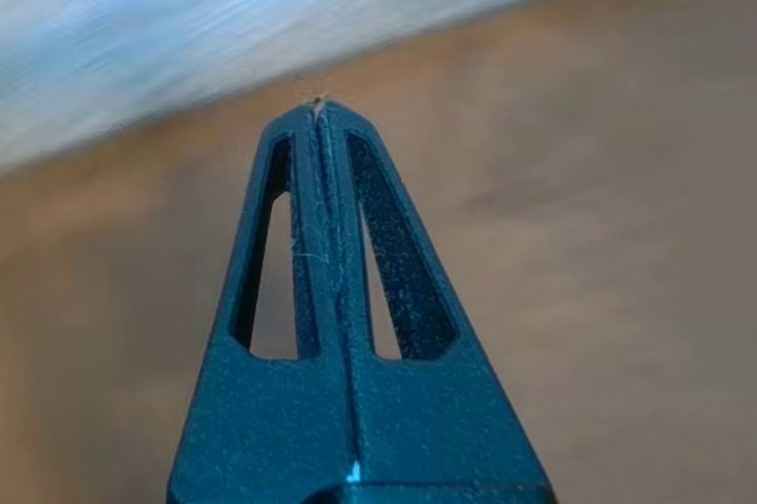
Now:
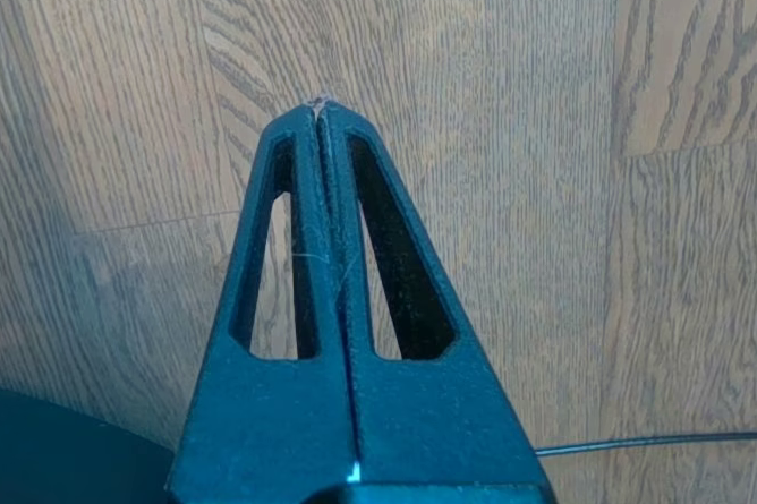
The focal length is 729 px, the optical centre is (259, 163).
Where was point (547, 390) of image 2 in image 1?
out of view
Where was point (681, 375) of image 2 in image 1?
out of view
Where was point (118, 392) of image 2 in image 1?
out of view
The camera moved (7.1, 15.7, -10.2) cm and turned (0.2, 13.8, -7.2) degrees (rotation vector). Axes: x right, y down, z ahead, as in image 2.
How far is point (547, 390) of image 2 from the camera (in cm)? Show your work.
Match in image 1: out of view, so can't triangulate
Depth by eye ≈ 55.9 cm
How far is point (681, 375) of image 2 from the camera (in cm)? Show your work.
Match in image 1: out of view, so can't triangulate
Depth by eye ≈ 55.3 cm
